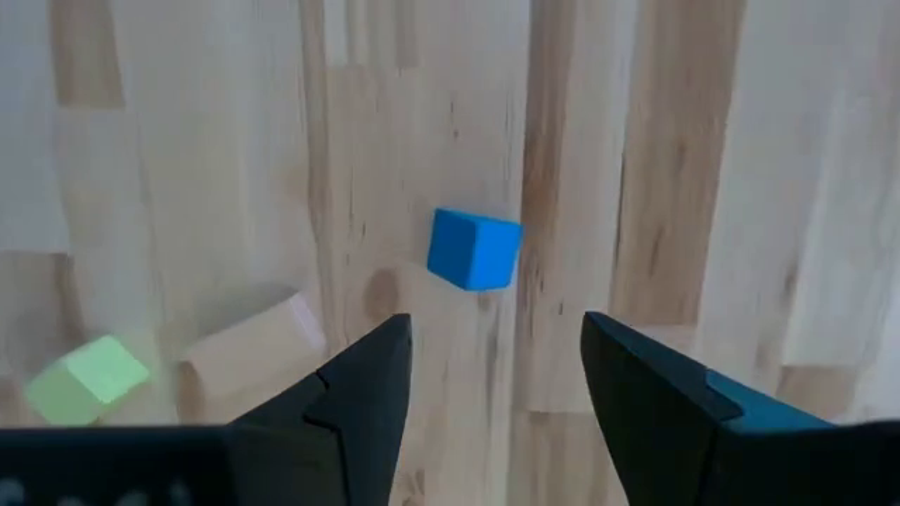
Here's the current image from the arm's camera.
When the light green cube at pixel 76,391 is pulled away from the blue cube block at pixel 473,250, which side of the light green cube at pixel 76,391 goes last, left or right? Right
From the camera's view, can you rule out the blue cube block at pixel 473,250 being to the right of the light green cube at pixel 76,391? No
